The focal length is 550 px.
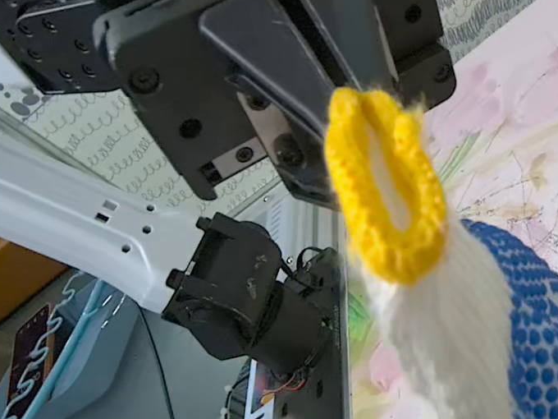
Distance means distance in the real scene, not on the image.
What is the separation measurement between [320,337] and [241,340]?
74 mm

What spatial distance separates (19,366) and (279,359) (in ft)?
1.865

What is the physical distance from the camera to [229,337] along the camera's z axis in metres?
0.489

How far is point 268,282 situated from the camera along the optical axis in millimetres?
502

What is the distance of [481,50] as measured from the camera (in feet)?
2.012

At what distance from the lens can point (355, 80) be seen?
5.38 inches

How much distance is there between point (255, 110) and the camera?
0.178 m

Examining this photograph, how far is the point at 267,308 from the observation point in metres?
0.513

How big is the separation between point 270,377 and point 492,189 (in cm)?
26.2

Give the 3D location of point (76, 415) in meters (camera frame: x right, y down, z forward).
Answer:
(-0.230, 0.234, 0.845)

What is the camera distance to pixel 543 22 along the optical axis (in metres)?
0.549

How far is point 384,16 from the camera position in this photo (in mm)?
182

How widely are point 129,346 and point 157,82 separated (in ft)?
2.359

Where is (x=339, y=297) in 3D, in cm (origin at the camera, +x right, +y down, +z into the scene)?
(6.3, 8.0, 56.7)

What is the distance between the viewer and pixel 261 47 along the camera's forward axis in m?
0.149

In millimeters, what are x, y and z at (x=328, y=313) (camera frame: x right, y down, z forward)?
(52, 92, 555)
